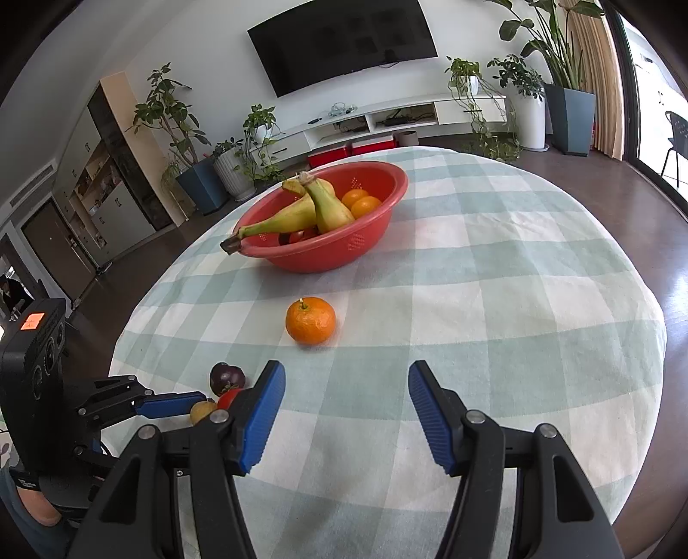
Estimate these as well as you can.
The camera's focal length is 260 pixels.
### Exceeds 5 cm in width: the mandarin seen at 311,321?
Nope

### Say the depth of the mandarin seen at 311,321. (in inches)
7.3 in

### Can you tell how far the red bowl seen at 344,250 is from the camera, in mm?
226 mm

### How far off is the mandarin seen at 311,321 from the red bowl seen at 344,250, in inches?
3.0 in

